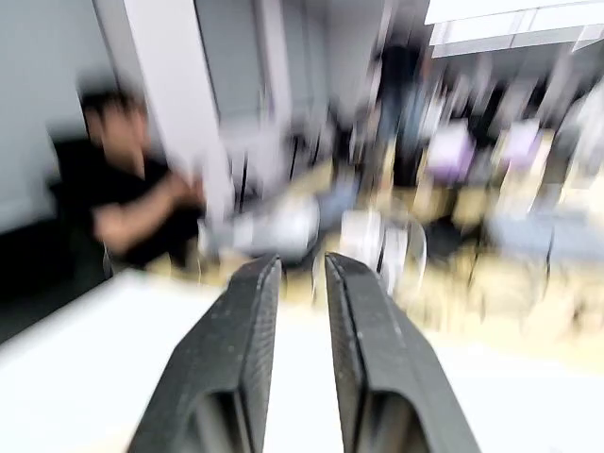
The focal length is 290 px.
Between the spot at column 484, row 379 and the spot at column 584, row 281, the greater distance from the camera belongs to the spot at column 584, row 281.
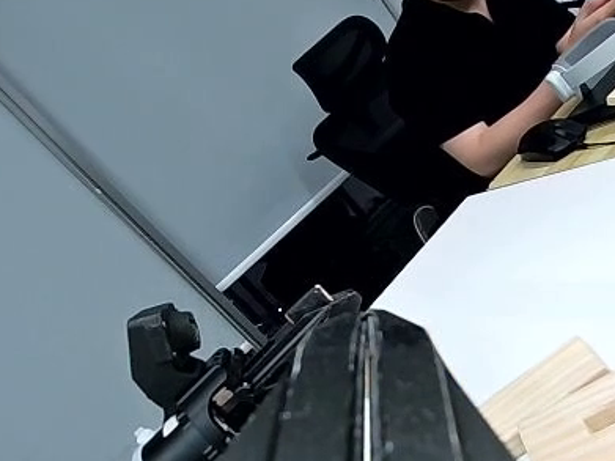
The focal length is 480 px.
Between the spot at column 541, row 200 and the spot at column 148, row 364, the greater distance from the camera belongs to the spot at column 541, row 200.
